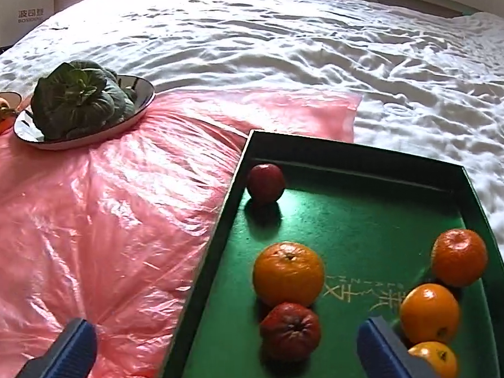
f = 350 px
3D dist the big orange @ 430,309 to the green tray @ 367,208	5.1 in
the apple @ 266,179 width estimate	1.3 in
